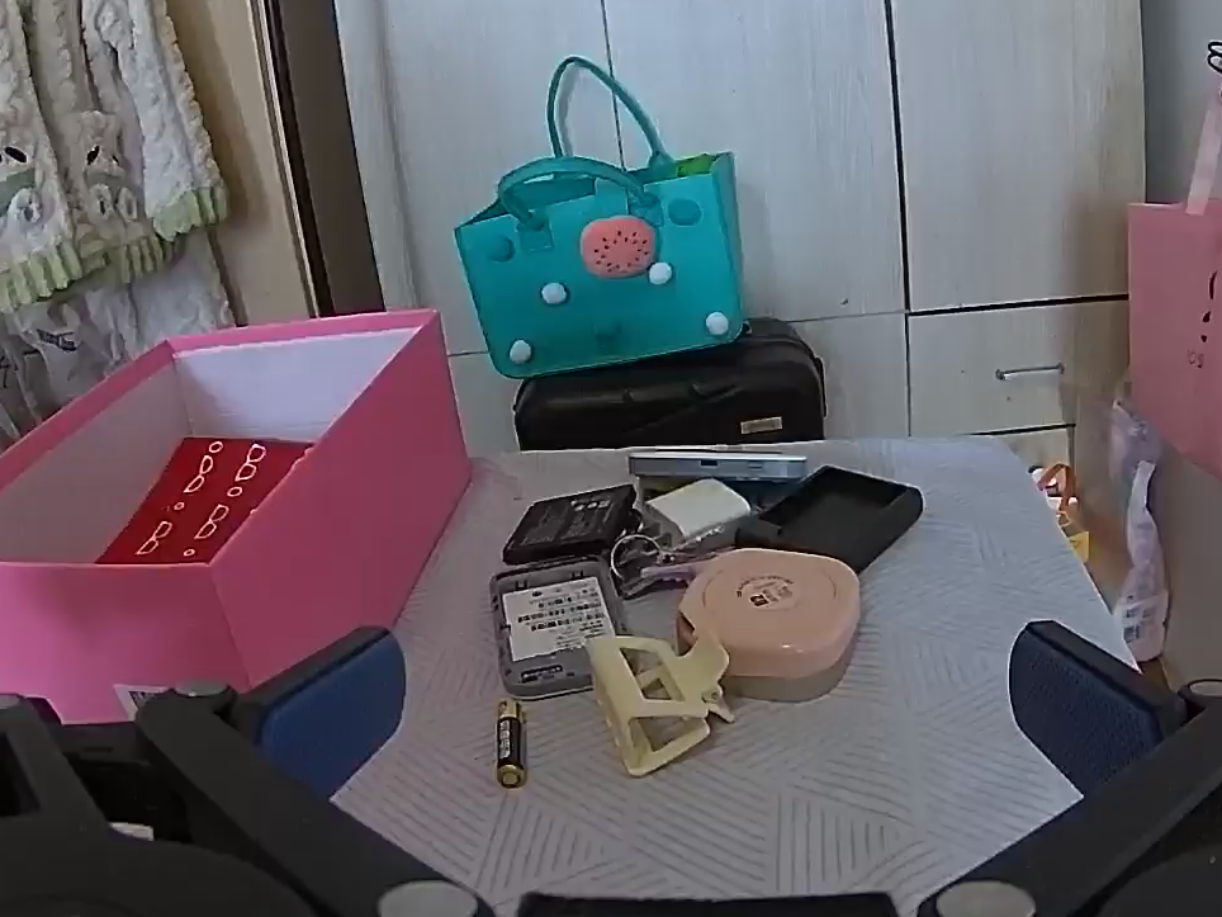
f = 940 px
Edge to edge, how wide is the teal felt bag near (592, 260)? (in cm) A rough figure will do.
Approximately 32 centimetres.
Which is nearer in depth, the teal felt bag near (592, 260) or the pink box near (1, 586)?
The pink box.
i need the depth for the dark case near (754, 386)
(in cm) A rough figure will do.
Approximately 107 centimetres.
